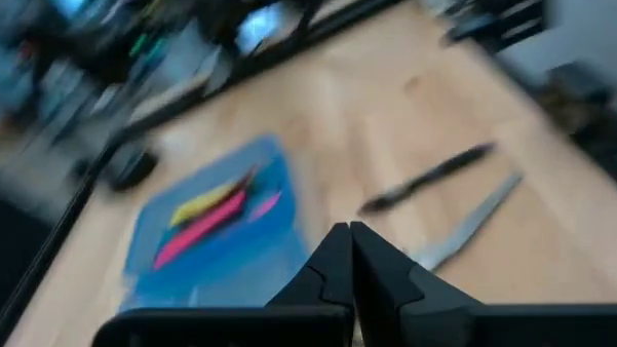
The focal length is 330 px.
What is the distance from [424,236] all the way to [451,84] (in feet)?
0.644

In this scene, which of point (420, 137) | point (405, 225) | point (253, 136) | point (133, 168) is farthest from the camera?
point (133, 168)

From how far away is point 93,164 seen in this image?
2.327 feet

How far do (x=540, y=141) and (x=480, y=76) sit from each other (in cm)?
11.6

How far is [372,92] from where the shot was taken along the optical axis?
43.6cm

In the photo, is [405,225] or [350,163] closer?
[405,225]

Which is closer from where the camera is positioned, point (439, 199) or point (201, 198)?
point (439, 199)

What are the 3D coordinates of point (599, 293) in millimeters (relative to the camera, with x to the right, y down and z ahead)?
(176, 72, 195)

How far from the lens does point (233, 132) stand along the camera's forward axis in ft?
1.779

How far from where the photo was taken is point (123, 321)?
0.036 meters

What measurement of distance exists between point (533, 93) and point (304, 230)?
25.9 centimetres

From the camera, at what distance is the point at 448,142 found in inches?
12.73

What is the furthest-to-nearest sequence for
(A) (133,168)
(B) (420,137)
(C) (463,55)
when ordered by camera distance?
(A) (133,168)
(C) (463,55)
(B) (420,137)

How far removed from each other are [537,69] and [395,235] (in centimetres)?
23.3

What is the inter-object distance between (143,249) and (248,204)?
0.480ft

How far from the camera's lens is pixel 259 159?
1.431 feet

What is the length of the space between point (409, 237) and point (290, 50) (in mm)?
481

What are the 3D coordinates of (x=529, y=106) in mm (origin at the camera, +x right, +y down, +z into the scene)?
(207, -63, 306)

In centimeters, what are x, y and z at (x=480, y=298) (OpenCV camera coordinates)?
(11.8, 8.5, 22.3)

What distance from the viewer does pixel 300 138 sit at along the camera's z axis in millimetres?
444

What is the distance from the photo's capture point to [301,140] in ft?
1.440

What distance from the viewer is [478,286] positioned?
228mm

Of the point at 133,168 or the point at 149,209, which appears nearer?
the point at 149,209
